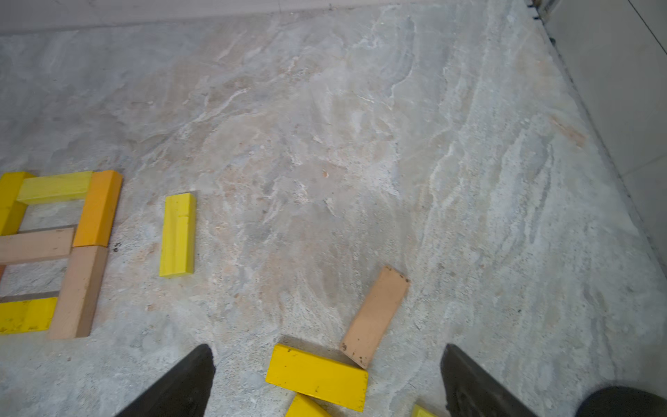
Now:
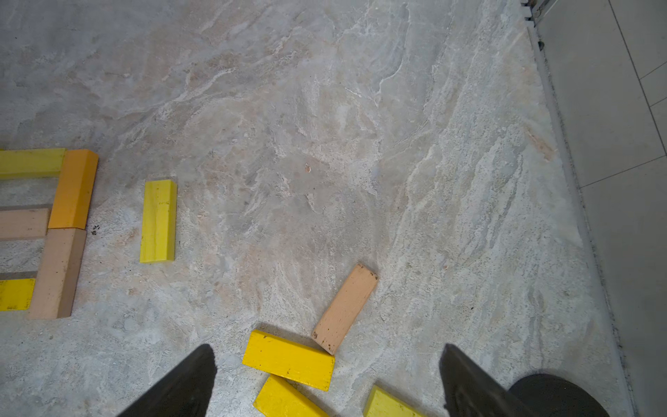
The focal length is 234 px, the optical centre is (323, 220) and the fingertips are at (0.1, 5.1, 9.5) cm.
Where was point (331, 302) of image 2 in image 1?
[359, 310]
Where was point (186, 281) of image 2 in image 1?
[205, 294]
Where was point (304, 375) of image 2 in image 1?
[335, 394]
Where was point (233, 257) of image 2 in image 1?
[253, 267]
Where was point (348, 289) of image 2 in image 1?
[377, 294]
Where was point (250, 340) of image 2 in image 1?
[273, 355]
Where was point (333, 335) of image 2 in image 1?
[364, 346]
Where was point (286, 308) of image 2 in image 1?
[310, 319]
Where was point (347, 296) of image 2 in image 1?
[376, 302]
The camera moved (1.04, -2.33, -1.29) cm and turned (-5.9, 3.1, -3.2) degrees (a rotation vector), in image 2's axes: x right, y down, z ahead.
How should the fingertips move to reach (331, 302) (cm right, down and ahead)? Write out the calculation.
In image 1: (359, 310)
Lens distortion: small
Without the rotation = (359, 310) rotated by (5.9, -3.1, 3.2) degrees = (341, 284)
Shift in y = 284 - 302 = -18 px
Pixels from centre = 284 - 220 = 64 px
Depth = (focal length * move down - pixels from centre * move ahead) / shift = (234 * (-2.33) - 64 * (-1.29)) / (-18) = (-545.22 - (-82.56)) / (-18) = -462.66 / (-18) = 25.7 cm
Right of the camera: about 0.9 cm
Down from the camera: about 8.3 cm
Offset = (right, down, depth) - fingertips = (0.9, 8.3, 25.7) - (0.1, 5.1, 9.5) = (0.8, 3.2, 16.2) cm
Between the fingers? no
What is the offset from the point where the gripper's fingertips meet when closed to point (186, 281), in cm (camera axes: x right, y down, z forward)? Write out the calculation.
In image 1: (205, 294)
Lens distortion: small
Without the rotation = (205, 294) rotated by (5.9, -3.1, 3.2) degrees = (189, 263)
Shift in y = 263 - 281 = -18 px
Pixels from centre = 263 - 220 = 43 px
Depth = (focal length * move down - pixels from centre * move ahead) / shift = (234 * (-2.33) - 43 * (-1.29)) / (-18) = (-545.22 - (-55.47)) / (-18) = -489.75 / (-18) = 27.2 cm
Right of the camera: about -15.9 cm
Down from the camera: about 6.5 cm
Offset = (right, down, depth) - fingertips = (-15.9, 6.5, 27.2) - (0.1, 5.1, 9.5) = (-16.0, 1.4, 17.7) cm
Between the fingers? no
